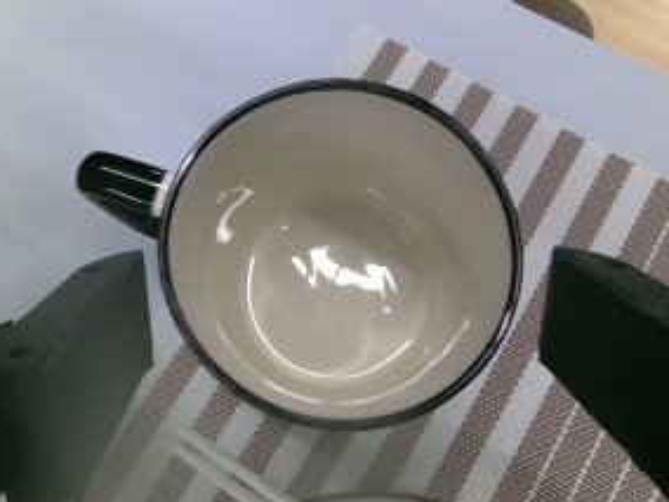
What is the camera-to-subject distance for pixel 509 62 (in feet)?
0.808

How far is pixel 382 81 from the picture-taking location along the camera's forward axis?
24.3cm

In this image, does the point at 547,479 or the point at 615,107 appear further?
the point at 615,107

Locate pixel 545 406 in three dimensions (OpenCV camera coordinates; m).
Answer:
(0.084, 0.063, 0.212)

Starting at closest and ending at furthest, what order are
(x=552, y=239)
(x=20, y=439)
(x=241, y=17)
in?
(x=20, y=439)
(x=552, y=239)
(x=241, y=17)

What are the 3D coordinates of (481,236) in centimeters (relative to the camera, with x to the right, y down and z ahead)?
(3.9, -0.4, 14.0)

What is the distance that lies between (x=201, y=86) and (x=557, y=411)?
213 millimetres

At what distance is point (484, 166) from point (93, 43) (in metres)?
0.214

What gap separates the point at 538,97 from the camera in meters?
0.243

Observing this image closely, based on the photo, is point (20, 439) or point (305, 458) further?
point (305, 458)

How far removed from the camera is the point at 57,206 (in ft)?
0.749

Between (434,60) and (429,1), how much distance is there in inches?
1.31

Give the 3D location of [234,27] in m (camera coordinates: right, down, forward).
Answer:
(-0.050, -0.111, 0.250)

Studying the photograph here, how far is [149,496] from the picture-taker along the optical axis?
20.1cm

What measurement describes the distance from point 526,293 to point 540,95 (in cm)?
9.4

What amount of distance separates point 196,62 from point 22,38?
9.3 cm

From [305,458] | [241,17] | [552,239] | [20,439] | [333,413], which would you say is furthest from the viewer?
[241,17]

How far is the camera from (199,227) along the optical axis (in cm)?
14.2

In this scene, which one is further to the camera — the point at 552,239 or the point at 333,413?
the point at 552,239

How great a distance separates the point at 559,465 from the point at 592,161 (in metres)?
0.130

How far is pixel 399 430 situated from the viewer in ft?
0.686

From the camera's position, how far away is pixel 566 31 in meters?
0.251

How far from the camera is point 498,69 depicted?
0.245 metres
